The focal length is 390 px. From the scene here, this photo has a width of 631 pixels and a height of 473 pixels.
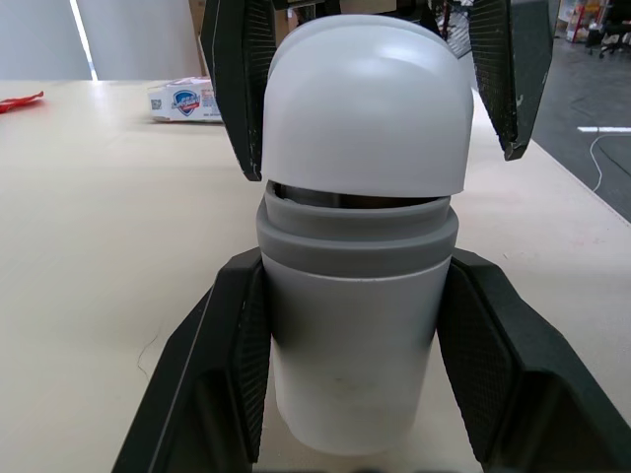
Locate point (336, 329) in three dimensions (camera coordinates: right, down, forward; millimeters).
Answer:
(4, 18, 75)

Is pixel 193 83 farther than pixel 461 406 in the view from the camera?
Yes

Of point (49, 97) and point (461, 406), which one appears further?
point (49, 97)

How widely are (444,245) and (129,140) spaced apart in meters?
0.37

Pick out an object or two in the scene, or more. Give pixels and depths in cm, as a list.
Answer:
- lid (365, 98): 6.4 cm

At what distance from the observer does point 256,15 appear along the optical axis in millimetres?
93

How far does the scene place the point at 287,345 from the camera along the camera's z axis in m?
0.08

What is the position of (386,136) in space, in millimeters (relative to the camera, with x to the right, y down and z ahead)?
(12, -17, 64)

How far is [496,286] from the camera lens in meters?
0.07

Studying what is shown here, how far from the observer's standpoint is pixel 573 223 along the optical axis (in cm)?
23.3

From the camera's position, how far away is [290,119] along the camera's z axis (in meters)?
0.07

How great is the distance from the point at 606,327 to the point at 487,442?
0.418ft

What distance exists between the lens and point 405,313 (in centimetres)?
7.5

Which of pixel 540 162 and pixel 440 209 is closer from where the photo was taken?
pixel 440 209

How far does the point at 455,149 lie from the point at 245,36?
5.6cm

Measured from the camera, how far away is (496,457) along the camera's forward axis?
6.7 cm

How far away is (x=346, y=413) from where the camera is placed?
0.281 ft
